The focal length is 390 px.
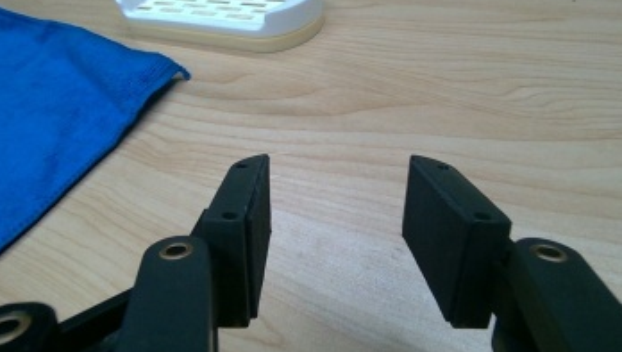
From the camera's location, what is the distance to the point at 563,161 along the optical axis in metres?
0.17

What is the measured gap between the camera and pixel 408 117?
0.644 feet

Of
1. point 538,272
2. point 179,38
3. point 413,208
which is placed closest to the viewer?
point 538,272

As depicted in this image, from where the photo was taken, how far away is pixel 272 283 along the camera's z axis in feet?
0.49

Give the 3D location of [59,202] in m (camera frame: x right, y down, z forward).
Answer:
(-0.126, 0.013, 0.193)

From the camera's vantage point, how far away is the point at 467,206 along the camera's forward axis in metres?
0.08

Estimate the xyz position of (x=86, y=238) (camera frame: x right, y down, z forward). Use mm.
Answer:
(-103, 29, 176)

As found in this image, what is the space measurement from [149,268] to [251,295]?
0.02 meters

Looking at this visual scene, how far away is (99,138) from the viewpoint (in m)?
0.22

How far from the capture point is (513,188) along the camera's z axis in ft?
0.53

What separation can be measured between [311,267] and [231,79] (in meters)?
0.14

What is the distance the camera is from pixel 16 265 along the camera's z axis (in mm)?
171

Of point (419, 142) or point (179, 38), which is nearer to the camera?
point (419, 142)

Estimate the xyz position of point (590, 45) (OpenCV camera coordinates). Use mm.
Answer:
(152, -71, 211)

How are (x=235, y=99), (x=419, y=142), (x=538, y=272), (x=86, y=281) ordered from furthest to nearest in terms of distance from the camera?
(x=235, y=99) → (x=419, y=142) → (x=86, y=281) → (x=538, y=272)

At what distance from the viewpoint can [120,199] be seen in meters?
0.19

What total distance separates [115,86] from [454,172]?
0.21m

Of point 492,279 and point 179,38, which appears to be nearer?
point 492,279

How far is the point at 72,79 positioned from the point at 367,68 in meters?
0.20

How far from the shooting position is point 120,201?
18.8cm

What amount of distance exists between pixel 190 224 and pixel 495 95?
0.16m

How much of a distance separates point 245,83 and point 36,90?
5.91 inches

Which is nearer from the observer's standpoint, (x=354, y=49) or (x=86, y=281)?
(x=86, y=281)
